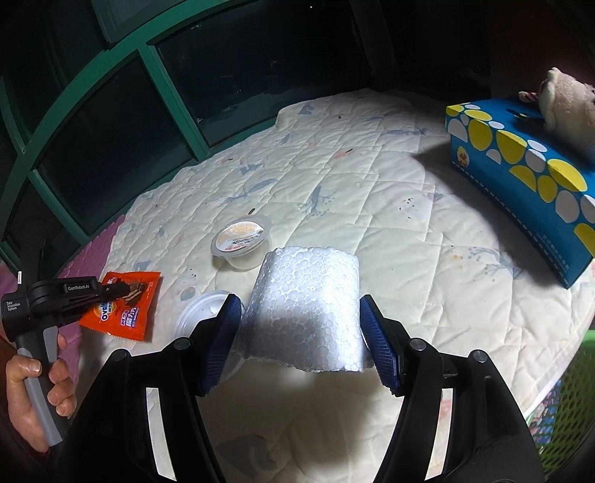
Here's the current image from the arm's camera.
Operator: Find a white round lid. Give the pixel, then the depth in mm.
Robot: (201,312), 216 mm
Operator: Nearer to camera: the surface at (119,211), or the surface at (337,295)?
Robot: the surface at (337,295)
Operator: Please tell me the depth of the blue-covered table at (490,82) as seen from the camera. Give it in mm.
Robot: no blue-covered table visible
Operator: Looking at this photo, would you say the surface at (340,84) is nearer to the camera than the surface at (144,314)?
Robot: no
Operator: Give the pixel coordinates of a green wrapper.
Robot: no green wrapper in view
